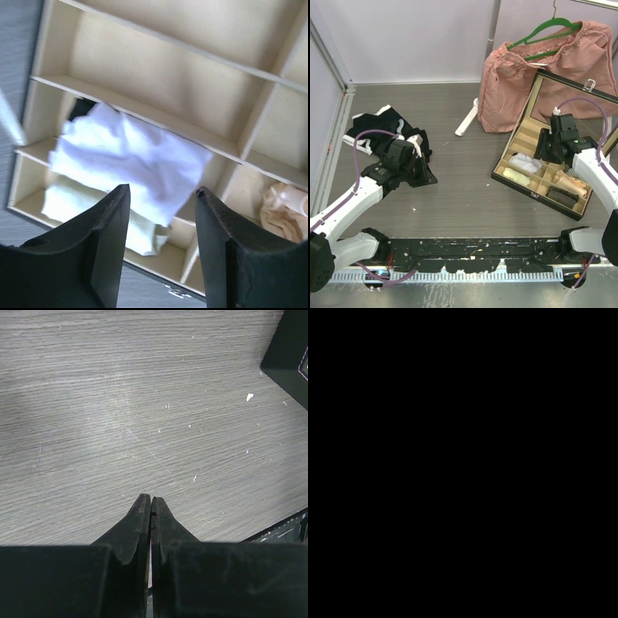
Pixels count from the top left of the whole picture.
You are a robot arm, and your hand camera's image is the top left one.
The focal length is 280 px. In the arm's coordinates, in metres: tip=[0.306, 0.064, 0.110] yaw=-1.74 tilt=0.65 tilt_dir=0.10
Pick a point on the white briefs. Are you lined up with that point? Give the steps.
White briefs: at (131, 157)
Where the gripper would land if lowered straight down: (174, 167)
Gap right in the image ≈ -0.030 m
Gap up in the image ≈ 0.006 m
Image right, in the arm's axes = (cos(yaw), sin(yaw)) = (cos(-1.74), sin(-1.74)) = (-0.168, -0.986)
Image up, in the arm's axes = (-sin(yaw), cos(yaw)) = (0.986, -0.168)
Move = gap right × image right + gap up × image up = -0.030 × (-0.168, -0.986) + 0.006 × (0.986, -0.168) = (0.011, 0.029) m
New position = tip + move = (0.306, 0.064) + (0.011, 0.029) = (0.317, 0.093) m
Length of the move = √(0.011² + 0.029²) = 0.031 m
Lined up (within 0.02 m)? 0.031 ≥ 0.02, so no
